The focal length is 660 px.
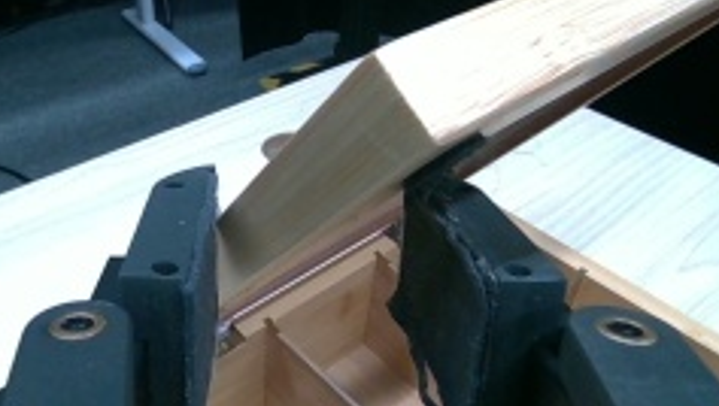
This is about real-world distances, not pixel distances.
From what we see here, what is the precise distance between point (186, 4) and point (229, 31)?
294 millimetres

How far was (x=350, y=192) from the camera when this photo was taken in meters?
0.09

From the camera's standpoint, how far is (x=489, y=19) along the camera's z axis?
0.08 meters

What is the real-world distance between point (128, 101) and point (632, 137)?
1492 mm

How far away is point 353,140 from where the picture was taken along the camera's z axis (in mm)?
81

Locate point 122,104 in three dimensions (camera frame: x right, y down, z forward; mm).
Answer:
(-663, -276, 1762)

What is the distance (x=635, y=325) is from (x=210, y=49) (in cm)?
212.5

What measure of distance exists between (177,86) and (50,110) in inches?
14.50

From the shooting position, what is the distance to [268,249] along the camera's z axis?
4.23 inches

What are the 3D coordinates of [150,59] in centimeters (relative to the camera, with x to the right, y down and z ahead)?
(-66.1, -45.4, 199.3)

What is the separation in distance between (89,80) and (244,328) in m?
1.79

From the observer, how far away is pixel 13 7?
2115 mm

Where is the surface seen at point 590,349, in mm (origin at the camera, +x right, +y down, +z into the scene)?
(23, 15, 72)

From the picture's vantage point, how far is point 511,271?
0.08m

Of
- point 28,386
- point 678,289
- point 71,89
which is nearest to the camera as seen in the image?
point 28,386

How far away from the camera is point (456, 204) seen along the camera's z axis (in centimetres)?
9.4

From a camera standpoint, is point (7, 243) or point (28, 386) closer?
point (28, 386)

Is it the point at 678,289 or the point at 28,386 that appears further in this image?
the point at 678,289

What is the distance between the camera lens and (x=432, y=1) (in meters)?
1.43

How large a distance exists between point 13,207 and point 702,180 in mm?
515

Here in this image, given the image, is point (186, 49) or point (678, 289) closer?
point (678, 289)

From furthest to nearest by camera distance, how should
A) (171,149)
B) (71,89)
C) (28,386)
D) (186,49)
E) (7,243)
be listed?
(186,49), (71,89), (171,149), (7,243), (28,386)

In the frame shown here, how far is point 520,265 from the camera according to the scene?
0.08 metres
